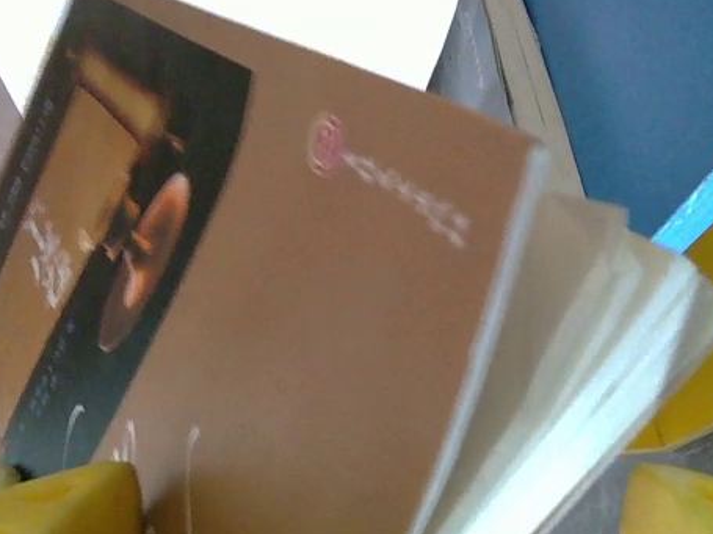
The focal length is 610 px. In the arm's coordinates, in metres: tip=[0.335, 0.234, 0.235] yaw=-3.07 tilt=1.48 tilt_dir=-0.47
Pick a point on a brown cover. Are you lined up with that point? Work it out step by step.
Brown cover: at (298, 362)
Going straight down, the gripper lands at: (384, 493)
Gap right in the image ≈ 0.015 m, after correcting for the viewing angle (in raw pixels, the point is left of the landing spot)
Gap up in the image ≈ 0.021 m
Image right, in the arm's axes = (cos(yaw), sin(yaw)) = (cos(-3.07), sin(-3.07)) = (-0.997, -0.072)
Image up, in the arm's axes = (-sin(yaw), cos(yaw)) = (0.072, -0.997)
Move = gap right × image right + gap up × image up = 0.015 × (-0.997, -0.072) + 0.021 × (0.072, -0.997) = (-0.013, -0.022) m
New position = tip + move = (0.335, 0.234) + (-0.013, -0.022) = (0.322, 0.212) m
Length of the move = √((-0.013)² + (-0.022)²) = 0.026 m
Lined up (within 0.02 m)? 0.026 ≥ 0.02, so no
